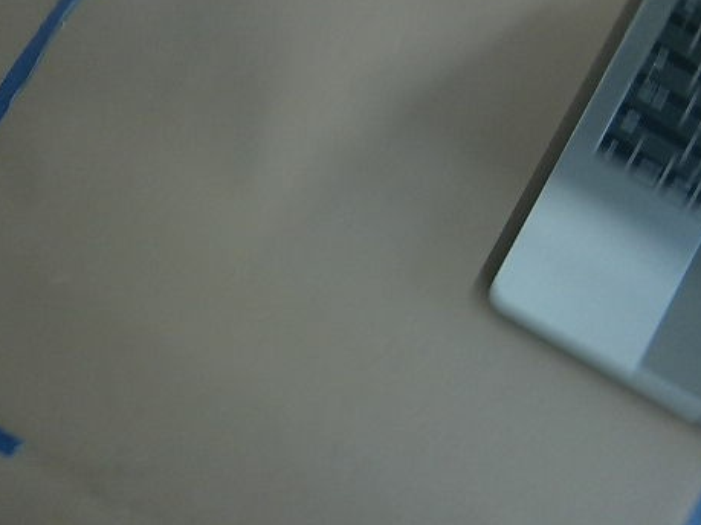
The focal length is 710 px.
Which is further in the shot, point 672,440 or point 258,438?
point 672,440

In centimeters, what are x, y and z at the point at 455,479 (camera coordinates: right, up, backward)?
(5.1, -10.6, -35.5)

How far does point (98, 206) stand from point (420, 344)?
16.7 cm

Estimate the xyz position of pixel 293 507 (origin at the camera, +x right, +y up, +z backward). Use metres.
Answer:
(-0.027, -0.116, -0.341)

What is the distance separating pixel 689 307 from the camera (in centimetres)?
37.3

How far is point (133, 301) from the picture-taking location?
1.070ft

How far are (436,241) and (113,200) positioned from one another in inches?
6.12

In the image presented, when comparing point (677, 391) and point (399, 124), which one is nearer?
point (399, 124)

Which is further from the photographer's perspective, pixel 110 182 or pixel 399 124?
pixel 399 124

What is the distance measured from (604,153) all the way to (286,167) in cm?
16.0

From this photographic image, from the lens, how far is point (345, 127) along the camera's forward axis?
34.3 cm

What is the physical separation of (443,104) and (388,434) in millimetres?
163

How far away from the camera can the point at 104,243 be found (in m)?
0.323

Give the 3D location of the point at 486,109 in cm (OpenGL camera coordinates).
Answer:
(6.8, 7.7, -35.5)

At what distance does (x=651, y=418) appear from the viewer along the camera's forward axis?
1.222 ft

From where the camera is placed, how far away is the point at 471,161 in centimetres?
35.4

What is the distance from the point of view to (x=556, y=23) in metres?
0.362

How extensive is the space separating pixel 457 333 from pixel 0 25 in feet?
0.854

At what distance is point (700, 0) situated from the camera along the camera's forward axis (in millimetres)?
371

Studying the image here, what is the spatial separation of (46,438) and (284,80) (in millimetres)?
200

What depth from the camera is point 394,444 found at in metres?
0.349
